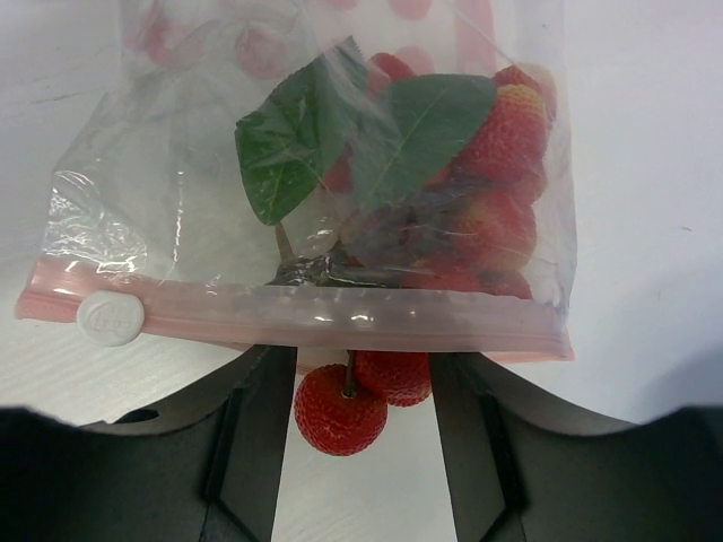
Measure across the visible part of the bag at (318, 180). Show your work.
Physical size ≈ 26.6 cm
Edges: (53, 180), (571, 180)
Size in the image = 571 - 53 = 518 px
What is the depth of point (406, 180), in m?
0.150
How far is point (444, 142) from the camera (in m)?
0.156
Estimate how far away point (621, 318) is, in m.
0.270
